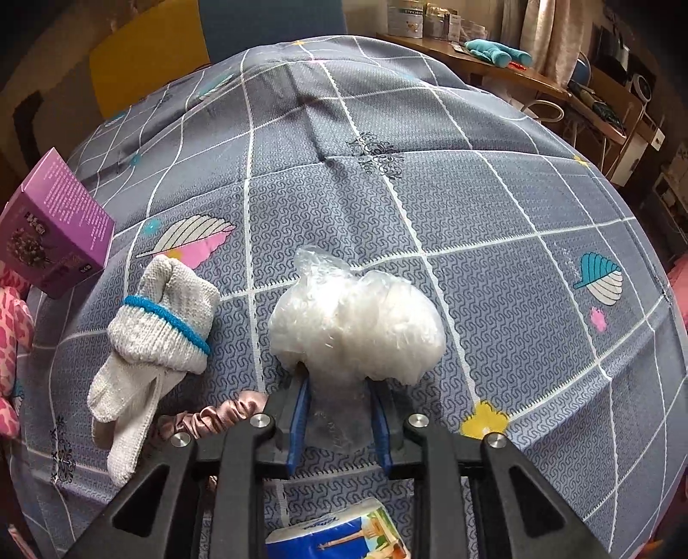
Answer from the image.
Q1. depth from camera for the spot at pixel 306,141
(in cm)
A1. 21.0

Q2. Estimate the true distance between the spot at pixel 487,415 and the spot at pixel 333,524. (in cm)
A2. 8.7

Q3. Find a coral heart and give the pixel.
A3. No coral heart visible.

